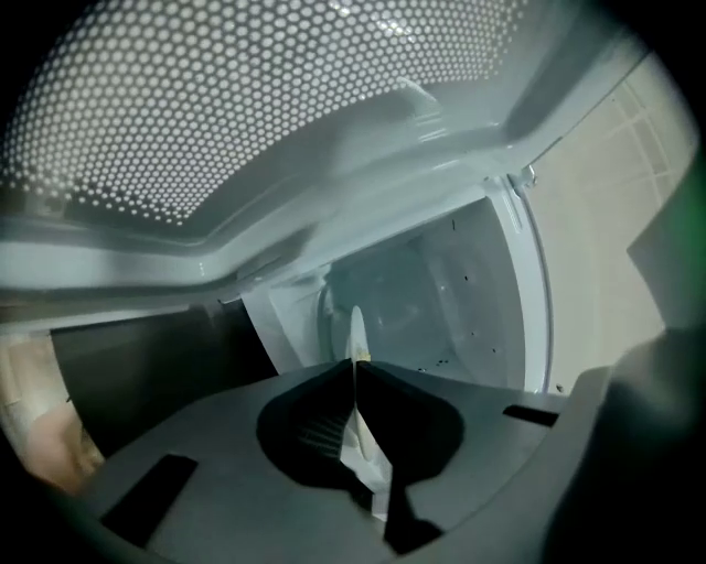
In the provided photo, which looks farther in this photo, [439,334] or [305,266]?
[439,334]

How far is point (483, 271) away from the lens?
140 mm

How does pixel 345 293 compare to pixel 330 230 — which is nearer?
pixel 330 230

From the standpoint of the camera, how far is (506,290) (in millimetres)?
107

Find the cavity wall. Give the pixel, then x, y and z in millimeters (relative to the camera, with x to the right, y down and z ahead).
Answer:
(452, 288), at (170, 9, 259)

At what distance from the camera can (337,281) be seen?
0.352m

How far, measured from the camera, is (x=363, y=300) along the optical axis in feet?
1.157

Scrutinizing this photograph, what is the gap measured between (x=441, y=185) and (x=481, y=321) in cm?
21.3

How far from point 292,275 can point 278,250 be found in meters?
0.034

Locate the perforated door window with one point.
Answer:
(222,111)

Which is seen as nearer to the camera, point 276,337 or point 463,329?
point 276,337

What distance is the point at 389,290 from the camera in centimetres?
34.5

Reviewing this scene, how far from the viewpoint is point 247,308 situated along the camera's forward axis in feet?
0.385

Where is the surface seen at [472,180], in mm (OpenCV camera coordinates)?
(67, -57, 73)

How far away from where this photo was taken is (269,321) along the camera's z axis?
0.384ft

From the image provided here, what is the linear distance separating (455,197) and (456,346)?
0.328 meters

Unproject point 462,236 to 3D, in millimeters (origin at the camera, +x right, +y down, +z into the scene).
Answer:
(110, -47, 147)

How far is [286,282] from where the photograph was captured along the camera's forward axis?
4.63 inches

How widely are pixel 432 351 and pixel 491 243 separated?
0.315 metres
